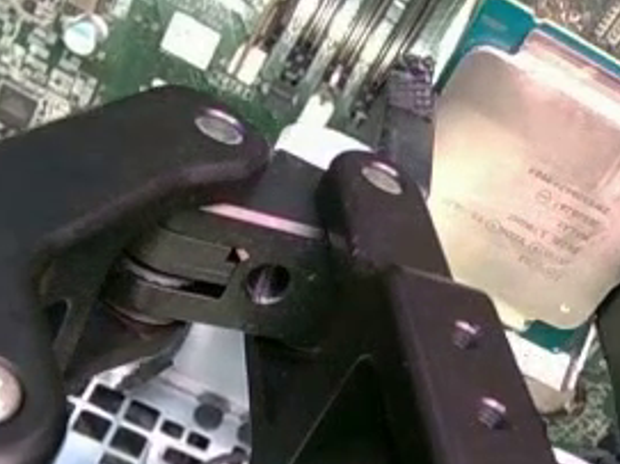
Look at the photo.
Looking through the camera, point (362, 49) is about 24.0 cm away.
The distance from the camera to point (193, 254) is 10.3 cm.
When point (126, 110) and point (511, 152) are compared by distance to the camera, the closer is point (126, 110).
Looking at point (92, 168) and point (454, 10), the camera sits closer to point (92, 168).
Going straight from point (454, 10) to point (126, 110) covers 14.7 cm.
From where the picture was taken, point (296, 378) is about 10.4 cm away.
